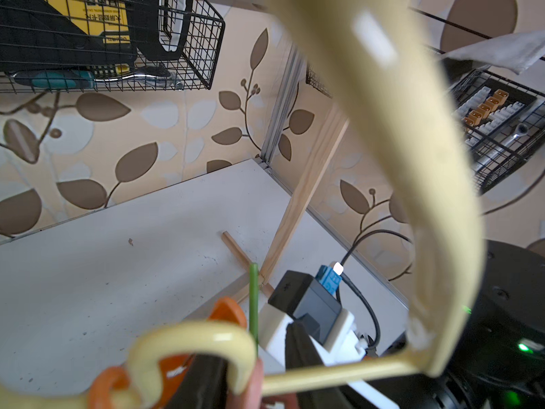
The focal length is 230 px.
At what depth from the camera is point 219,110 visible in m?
0.580

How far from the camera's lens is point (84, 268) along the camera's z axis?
405mm

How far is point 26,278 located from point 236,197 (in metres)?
0.446

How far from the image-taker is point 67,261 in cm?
40.4

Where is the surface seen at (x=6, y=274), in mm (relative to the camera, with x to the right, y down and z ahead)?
(-459, 113, 362)

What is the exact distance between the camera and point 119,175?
0.495m

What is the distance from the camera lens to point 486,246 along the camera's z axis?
0.145 m

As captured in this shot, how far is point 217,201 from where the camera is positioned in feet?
1.999

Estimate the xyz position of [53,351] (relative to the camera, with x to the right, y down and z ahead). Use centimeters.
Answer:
(-33.0, 20.7, 32.1)

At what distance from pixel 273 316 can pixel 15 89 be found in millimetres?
294

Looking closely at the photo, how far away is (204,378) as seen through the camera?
0.209ft

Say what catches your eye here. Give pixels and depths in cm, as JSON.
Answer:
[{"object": "pink clip", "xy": [247, 385], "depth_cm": 6.8}]

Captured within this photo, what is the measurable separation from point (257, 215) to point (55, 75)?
468mm

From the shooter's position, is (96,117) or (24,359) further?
(96,117)

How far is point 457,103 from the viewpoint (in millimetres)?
390

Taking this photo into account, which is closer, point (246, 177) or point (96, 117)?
point (96, 117)

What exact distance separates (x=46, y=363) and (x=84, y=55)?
395 millimetres

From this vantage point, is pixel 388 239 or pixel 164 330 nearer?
pixel 164 330
